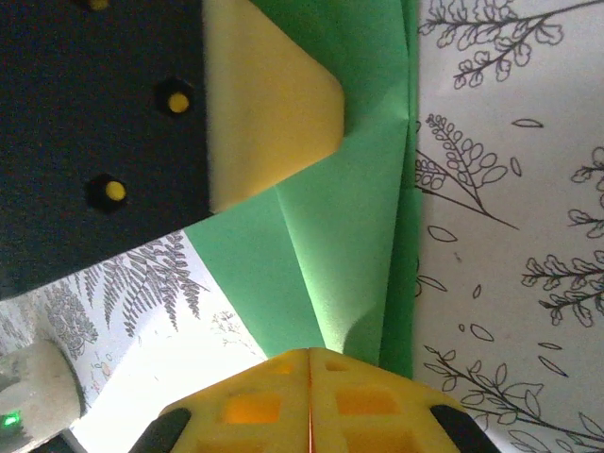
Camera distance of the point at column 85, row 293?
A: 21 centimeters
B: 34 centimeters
A
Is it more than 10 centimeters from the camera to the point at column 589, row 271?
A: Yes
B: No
B
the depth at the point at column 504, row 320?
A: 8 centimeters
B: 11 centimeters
A
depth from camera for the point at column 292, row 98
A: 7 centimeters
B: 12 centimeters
A
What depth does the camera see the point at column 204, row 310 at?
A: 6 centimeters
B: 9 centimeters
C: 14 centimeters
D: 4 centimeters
C
